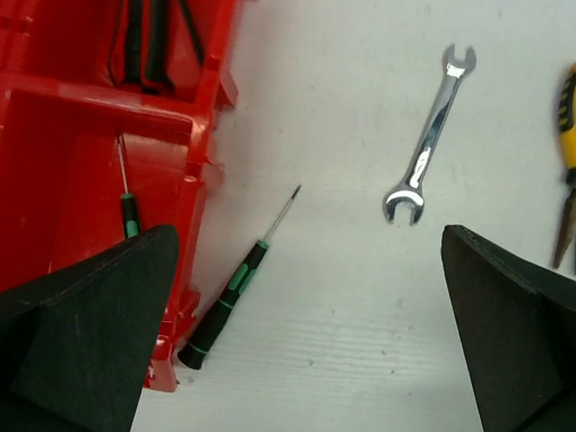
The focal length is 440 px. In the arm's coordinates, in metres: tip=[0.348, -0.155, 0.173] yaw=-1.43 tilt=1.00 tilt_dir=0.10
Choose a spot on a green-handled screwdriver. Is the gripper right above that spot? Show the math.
Green-handled screwdriver: pixel (192, 354)
Going straight down, the gripper lands at: (303, 236)
Offset right in the picture ≈ -0.076 m
Offset up in the picture ≈ -0.079 m
Picture right, in the arm's axes = (cos(yaw), sin(yaw)) = (cos(-1.43), sin(-1.43)) = (0.140, -0.990)
Picture up, in the arm's axes = (-sin(yaw), cos(yaw)) = (0.990, 0.140)
Move = offset right × picture right + offset up × picture up = -0.076 × (0.140, -0.990) + (-0.079) × (0.990, 0.140) = (-0.089, 0.064) m
Target = tip + move = (0.348, -0.155) + (-0.089, 0.064) = (0.259, -0.091) m
Distance to move = √((-0.089)² + 0.064²) = 0.110 m
Lined up (within 0.02 m)? 0.110 ≥ 0.02, so no
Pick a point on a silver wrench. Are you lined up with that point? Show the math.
Silver wrench: pixel (409, 190)
Going straight down, the gripper lands at: (303, 236)
Offset right in the picture ≈ 0.079 m
Offset up in the picture ≈ 0.034 m
Picture right, in the arm's axes = (cos(yaw), sin(yaw)) = (cos(-1.43), sin(-1.43)) = (0.140, -0.990)
Picture up, in the arm's axes = (-sin(yaw), cos(yaw)) = (0.990, 0.140)
Move = offset right × picture right + offset up × picture up = 0.079 × (0.140, -0.990) + 0.034 × (0.990, 0.140) = (0.045, -0.073) m
Target = tip + move = (0.348, -0.155) + (0.045, -0.073) = (0.393, -0.228) m
Distance to move = √(0.045² + (-0.073)²) = 0.086 m
Lined up (within 0.02 m)? 0.086 ≥ 0.02, so no
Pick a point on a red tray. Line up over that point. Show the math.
Red tray: pixel (44, 114)
Going straight down, the gripper lands at: (303, 236)
Offset right in the picture ≈ -0.159 m
Offset up in the picture ≈ 0.075 m
Picture right, in the arm's axes = (cos(yaw), sin(yaw)) = (cos(-1.43), sin(-1.43)) = (0.140, -0.990)
Picture up, in the arm's axes = (-sin(yaw), cos(yaw)) = (0.990, 0.140)
Move = offset right × picture right + offset up × picture up = -0.159 × (0.140, -0.990) + 0.075 × (0.990, 0.140) = (0.052, 0.168) m
Target = tip + move = (0.348, -0.155) + (0.052, 0.168) = (0.400, 0.013) m
Distance to move = √(0.052² + 0.168²) = 0.176 m
Lined up before moving (within 0.02 m)? 0.176 ≥ 0.02, so no
